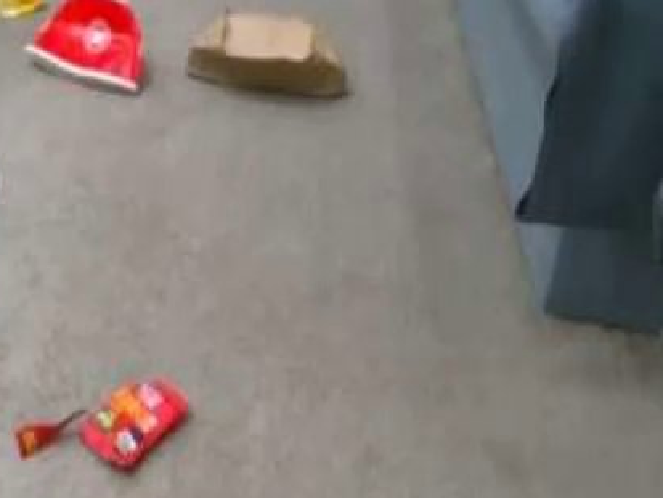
is the point at (410, 161) nearer to camera compared to the point at (464, 309)
a: Yes
b: No
=> b: No
Measure the point at (410, 161) to the point at (21, 36), straight line.
a: 0.30 m
b: 0.56 m
c: 0.17 m
d: 1.02 m
=> b: 0.56 m
What's the camera depth reading for the point at (541, 368)?
a: 0.47 m
b: 0.68 m
=> b: 0.68 m
Now find how far the point at (366, 142) is from the point at (387, 495).
a: 0.44 m
b: 0.81 m
=> a: 0.44 m
